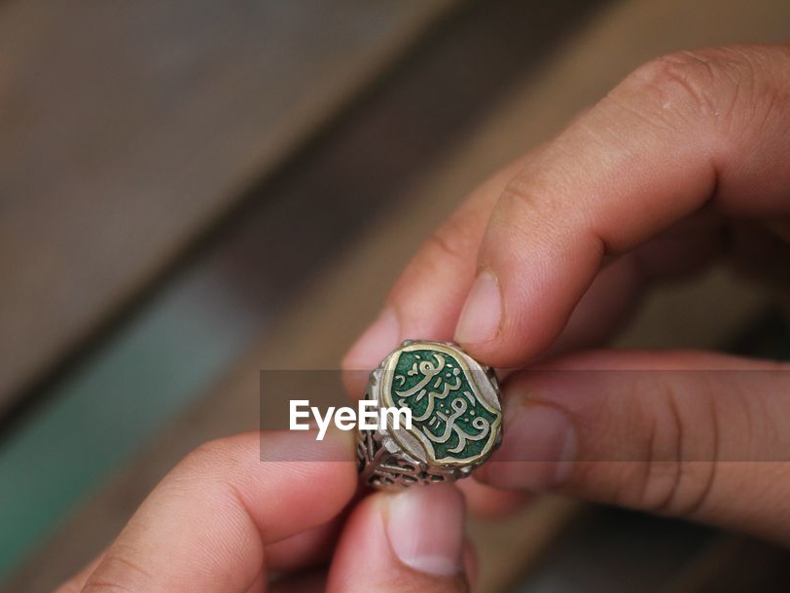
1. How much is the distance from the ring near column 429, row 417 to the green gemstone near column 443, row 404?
Close to 0.003 m.
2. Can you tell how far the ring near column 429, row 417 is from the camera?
Around 0.206 m.
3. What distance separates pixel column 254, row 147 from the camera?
Roughly 0.284 m from the viewpoint.
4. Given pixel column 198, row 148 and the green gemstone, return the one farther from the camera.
Pixel column 198, row 148 sits farther back.
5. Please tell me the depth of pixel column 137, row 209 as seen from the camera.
Roughly 0.284 m from the viewpoint.
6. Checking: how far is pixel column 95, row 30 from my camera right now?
It's about 0.294 m away.
